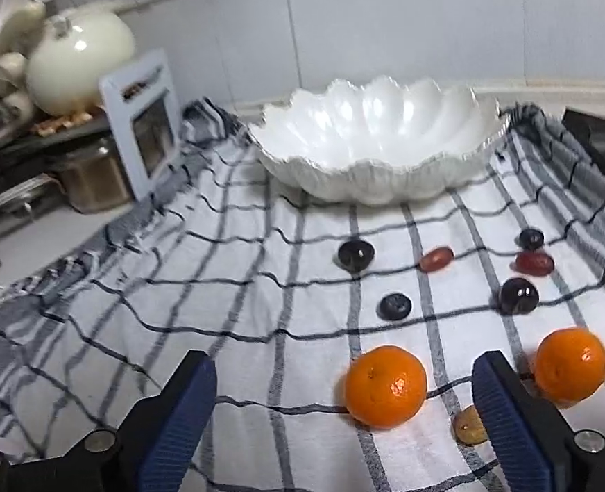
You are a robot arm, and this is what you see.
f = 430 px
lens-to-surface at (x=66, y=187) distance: 51.0 cm
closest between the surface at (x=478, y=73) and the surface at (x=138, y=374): the surface at (x=138, y=374)
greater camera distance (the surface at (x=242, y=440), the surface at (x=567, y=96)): the surface at (x=567, y=96)
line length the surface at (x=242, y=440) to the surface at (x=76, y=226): 40.6 cm
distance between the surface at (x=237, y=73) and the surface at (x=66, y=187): 29.0 cm
